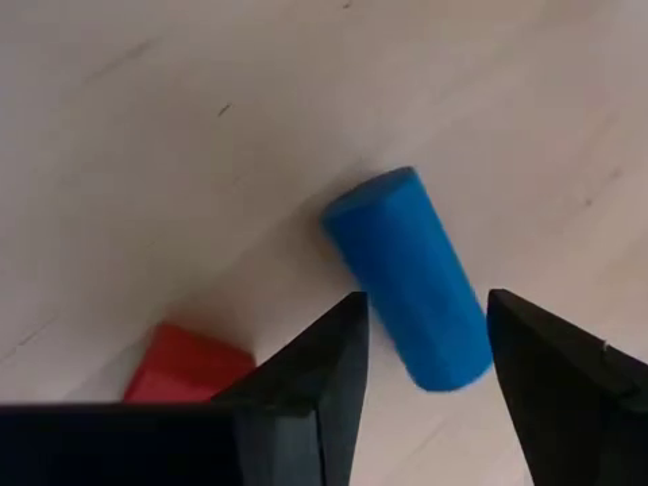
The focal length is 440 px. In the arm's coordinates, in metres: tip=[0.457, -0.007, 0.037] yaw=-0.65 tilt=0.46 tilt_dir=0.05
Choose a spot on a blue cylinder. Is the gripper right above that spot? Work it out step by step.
Blue cylinder: pixel (411, 276)
Going straight down, the gripper lands at: (402, 305)
Gap right in the picture ≈ 0.001 m
Gap up in the picture ≈ 0.010 m
Picture right, in the arm's axes = (cos(yaw), sin(yaw)) = (cos(-0.65), sin(-0.65)) = (0.796, -0.605)
Picture up, in the arm's axes = (-sin(yaw), cos(yaw)) = (0.605, 0.796)
Move = gap right · picture right + gap up · picture up = 0.001 · (0.796, -0.605) + 0.010 · (0.605, 0.796) = (0.007, 0.007) m
Goal = tip + move = (0.457, -0.007) + (0.007, 0.007) = (0.464, 0.000) m
Distance to move = √(0.007² + 0.007²) = 0.010 m
Lined up (within 0.02 m)? 0.010 < 0.02, so yes
